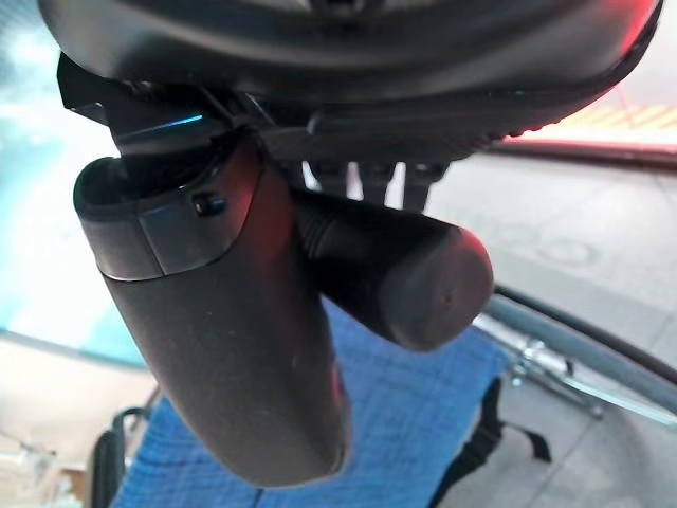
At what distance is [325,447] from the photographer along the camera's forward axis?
0.072 meters

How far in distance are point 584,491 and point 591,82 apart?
0.674 m

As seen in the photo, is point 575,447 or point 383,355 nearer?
point 383,355

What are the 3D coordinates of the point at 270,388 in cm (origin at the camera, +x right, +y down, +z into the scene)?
(-1.3, 2.4, 6.2)

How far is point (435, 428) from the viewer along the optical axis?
0.359 meters

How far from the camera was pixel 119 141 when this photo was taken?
0.174ft

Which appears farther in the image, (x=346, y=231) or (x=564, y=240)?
(x=564, y=240)

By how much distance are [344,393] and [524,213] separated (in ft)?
2.715

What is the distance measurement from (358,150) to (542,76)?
0.036m

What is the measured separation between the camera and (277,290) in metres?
0.058

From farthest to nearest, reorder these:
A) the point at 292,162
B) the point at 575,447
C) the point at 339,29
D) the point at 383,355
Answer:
the point at 575,447, the point at 383,355, the point at 292,162, the point at 339,29

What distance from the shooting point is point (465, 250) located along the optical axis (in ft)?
0.220

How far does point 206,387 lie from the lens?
0.061 m

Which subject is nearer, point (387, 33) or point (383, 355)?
point (387, 33)

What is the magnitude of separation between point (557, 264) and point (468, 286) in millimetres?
730

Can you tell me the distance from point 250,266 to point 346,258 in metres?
0.024

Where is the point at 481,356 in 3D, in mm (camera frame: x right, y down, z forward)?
(181, 113, 394)

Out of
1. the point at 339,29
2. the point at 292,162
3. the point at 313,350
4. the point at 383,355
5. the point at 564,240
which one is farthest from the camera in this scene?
the point at 564,240

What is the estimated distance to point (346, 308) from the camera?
0.238 ft

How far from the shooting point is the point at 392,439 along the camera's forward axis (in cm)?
32.5

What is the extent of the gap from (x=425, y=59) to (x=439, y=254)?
0.034 m

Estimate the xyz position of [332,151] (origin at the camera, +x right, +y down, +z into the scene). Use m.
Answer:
(-0.001, -0.027, 0.075)

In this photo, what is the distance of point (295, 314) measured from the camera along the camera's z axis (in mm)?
62
